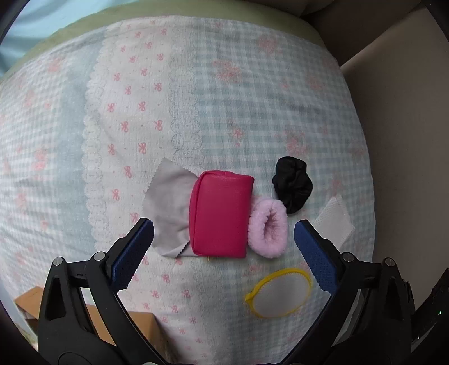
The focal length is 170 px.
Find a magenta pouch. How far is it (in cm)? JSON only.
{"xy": [220, 213], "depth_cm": 18.4}
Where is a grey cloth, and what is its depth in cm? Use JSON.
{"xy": [168, 213], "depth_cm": 20.7}
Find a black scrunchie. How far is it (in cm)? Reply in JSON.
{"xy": [293, 187], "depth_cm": 20.3}
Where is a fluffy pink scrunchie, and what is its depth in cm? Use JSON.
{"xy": [268, 232], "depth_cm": 19.2}
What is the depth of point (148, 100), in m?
0.211
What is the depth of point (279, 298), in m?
0.214
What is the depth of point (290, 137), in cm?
25.1
